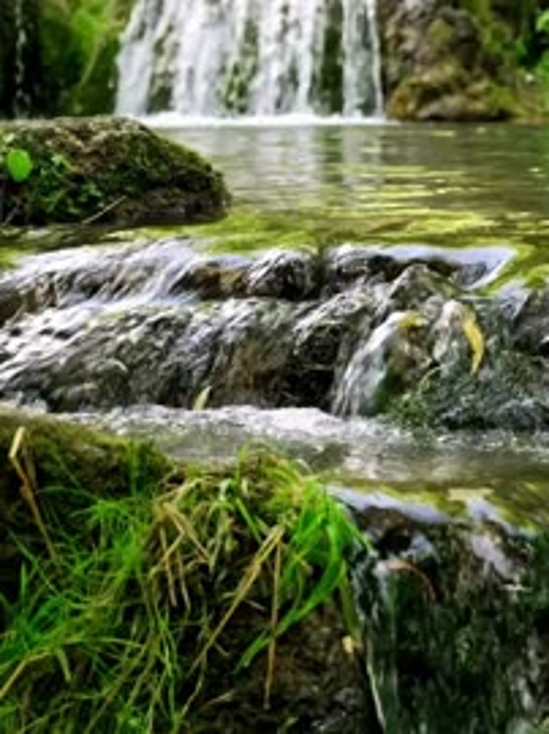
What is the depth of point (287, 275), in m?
3.787
